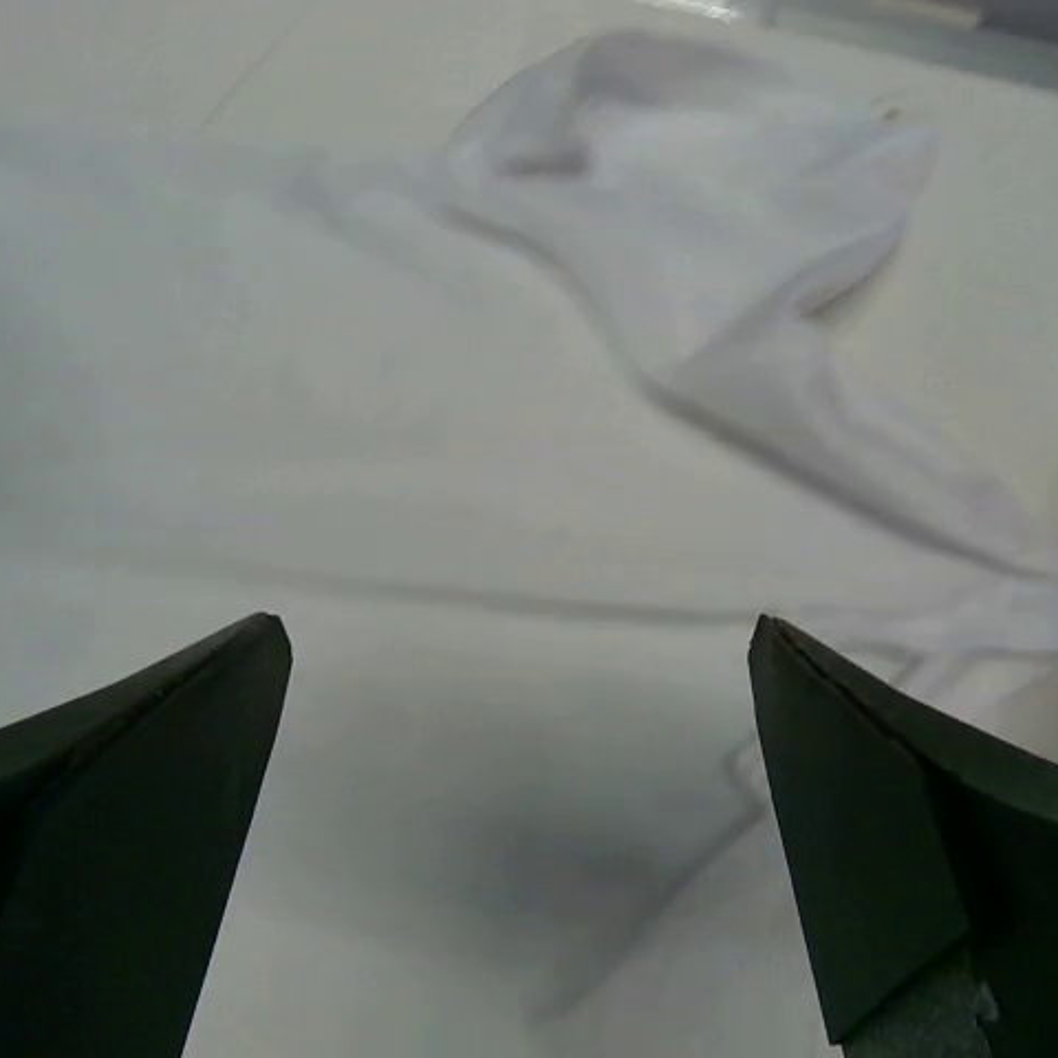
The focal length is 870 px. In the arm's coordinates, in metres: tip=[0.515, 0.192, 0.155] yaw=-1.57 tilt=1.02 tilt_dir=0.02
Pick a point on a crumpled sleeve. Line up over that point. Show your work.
Crumpled sleeve: at (730, 221)
Going straight down, the gripper lands at: (546, 649)
Offset right in the image ≈ 0.063 m
Offset up in the image ≈ 0.147 m
Image right, in the arm's axes = (cos(yaw), sin(yaw)) = (cos(-1.57), sin(-1.57)) = (0.001, -1.000)
Image up, in the arm's axes = (-sin(yaw), cos(yaw)) = (1.000, 0.001)
Move = offset right × image right + offset up × image up = 0.063 × (0.001, -1.000) + 0.147 × (1.000, 0.001) = (0.147, -0.063) m
Target = tip + move = (0.515, 0.192) + (0.147, -0.063) = (0.662, 0.129) m
Length of the move = √(0.147² + (-0.063)²) = 0.160 m
Already lined up (within 0.02 m)? 0.160 ≥ 0.02, so no
